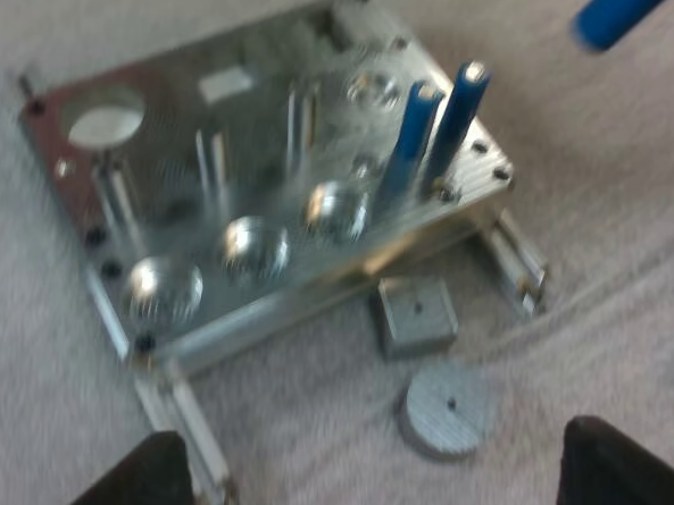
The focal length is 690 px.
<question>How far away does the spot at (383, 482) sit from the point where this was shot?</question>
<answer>approx. 37.9 centimeters</answer>
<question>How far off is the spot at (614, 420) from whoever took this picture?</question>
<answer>approx. 40.6 centimeters</answer>
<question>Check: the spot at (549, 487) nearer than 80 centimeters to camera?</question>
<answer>yes</answer>
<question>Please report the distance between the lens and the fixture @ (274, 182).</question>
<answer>approx. 40.1 centimeters</answer>
